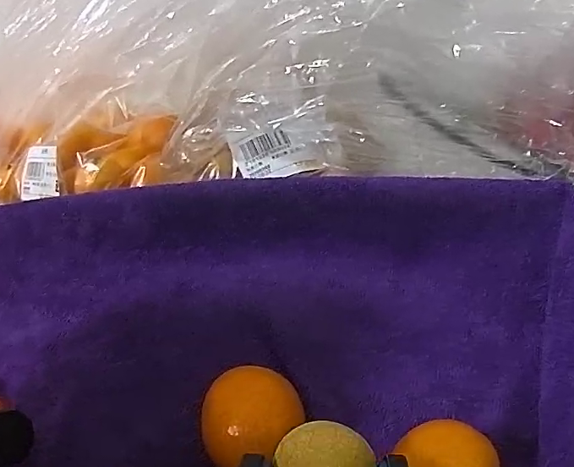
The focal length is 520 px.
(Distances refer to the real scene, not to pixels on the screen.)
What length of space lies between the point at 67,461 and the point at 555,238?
0.201 metres

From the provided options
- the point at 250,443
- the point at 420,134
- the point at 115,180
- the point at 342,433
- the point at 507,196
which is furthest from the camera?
the point at 115,180

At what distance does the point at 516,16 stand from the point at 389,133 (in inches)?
3.03

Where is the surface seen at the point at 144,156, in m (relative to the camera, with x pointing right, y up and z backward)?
(-0.082, 0.046, -0.294)

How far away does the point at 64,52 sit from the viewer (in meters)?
0.294

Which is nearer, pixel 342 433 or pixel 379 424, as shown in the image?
pixel 342 433

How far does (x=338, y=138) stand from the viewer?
221 millimetres

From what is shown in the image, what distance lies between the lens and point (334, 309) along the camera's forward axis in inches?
7.93

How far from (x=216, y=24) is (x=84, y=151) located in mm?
105

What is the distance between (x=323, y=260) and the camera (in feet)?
0.719

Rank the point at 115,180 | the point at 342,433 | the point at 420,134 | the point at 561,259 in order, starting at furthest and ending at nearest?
1. the point at 115,180
2. the point at 420,134
3. the point at 561,259
4. the point at 342,433

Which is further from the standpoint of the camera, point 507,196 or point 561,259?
point 507,196

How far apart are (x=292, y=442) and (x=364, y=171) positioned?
0.139 metres

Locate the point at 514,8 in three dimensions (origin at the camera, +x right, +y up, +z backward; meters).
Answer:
(0.080, 0.087, -0.167)

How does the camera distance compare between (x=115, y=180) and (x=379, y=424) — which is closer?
(x=379, y=424)

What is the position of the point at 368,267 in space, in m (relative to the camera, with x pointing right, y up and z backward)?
(0.033, -0.014, -0.213)

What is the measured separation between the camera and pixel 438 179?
0.676ft

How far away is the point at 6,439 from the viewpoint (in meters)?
0.145

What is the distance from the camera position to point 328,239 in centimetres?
21.9

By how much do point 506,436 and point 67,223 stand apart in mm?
220

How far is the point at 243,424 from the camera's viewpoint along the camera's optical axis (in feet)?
0.458

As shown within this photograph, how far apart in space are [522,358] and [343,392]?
65 mm

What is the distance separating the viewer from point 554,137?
0.662ft
